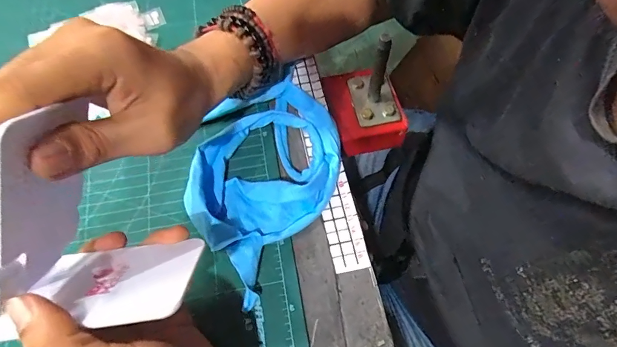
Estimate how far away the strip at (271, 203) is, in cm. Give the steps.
Edges: (288, 78), (243, 311)
Physical span: about 19.2 cm
Span in the image = sqrt((288 - 243)^2 + (311 - 78)^2) = 237 px
Focal length: about 380 px
Depth = focal length * physical span / span in the image = 380 * 19.2 / 237 = 30.8 cm
